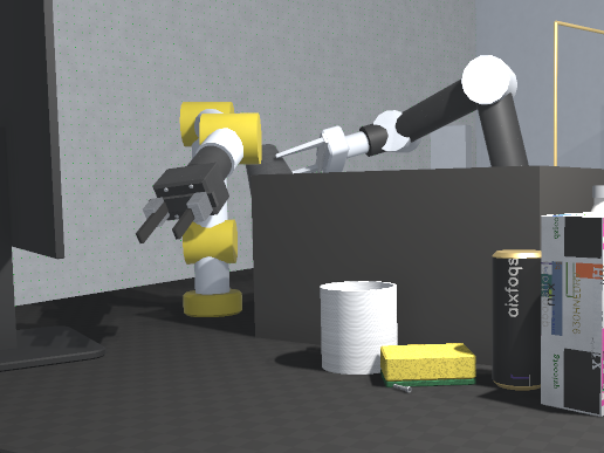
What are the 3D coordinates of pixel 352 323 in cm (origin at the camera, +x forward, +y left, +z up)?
(80.1, -5.4, -10.4)

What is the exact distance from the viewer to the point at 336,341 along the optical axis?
81.0 cm

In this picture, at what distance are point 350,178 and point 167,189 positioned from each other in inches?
8.72

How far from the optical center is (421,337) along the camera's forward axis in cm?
87.4

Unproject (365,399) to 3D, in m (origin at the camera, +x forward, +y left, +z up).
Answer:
(0.704, -0.060, -0.163)

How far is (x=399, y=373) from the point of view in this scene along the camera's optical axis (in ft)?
2.44

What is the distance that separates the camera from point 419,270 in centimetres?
87.1

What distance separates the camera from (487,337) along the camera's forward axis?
82.3 centimetres

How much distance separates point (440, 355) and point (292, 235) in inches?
12.07

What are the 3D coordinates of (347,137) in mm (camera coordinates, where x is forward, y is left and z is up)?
(1445, -86, 170)

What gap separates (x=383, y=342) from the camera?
0.81 m

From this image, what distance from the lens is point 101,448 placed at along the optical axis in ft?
1.95

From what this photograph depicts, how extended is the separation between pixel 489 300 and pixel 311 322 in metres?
0.25

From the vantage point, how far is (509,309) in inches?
28.06

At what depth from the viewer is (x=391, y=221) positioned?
2.925ft
